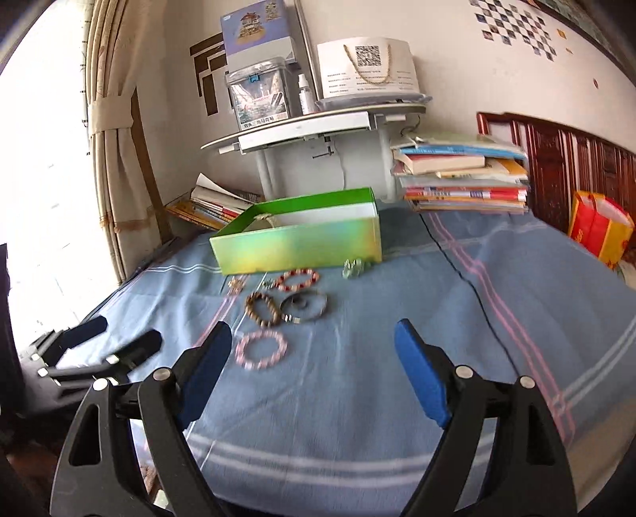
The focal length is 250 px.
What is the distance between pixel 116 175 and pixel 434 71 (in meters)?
0.914

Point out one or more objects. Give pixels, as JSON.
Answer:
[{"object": "clear trinket", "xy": [353, 267]}]

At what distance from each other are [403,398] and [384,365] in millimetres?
39

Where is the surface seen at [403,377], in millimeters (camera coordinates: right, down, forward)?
(77, 102, 184)

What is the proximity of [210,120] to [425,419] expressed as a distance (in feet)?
2.894

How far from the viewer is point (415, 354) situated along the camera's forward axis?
0.283 feet

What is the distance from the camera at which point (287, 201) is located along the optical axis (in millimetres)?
546

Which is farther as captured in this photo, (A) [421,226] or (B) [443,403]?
(A) [421,226]

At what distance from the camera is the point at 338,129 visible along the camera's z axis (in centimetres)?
38.7

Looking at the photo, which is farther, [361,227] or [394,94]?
[394,94]

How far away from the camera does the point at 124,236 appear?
0.470 m

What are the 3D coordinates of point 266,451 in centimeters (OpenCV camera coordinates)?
(-3.7, 14.7, 14.1)

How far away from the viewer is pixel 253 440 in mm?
151

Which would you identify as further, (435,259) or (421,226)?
(421,226)

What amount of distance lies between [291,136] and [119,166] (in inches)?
17.19

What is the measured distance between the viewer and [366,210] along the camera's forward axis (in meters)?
0.521

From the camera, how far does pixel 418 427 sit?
0.138 metres

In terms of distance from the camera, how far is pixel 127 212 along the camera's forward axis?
473 millimetres
